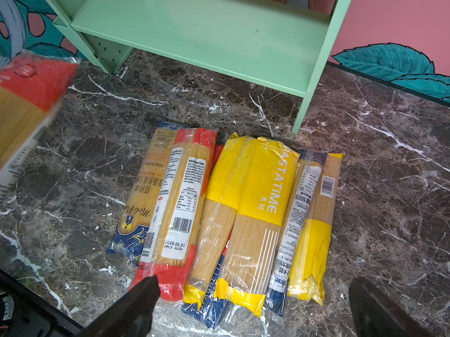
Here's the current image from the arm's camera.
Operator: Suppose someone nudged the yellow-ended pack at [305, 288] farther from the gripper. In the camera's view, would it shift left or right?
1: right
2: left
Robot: 1
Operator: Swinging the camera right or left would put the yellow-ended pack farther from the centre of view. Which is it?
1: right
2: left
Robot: 2
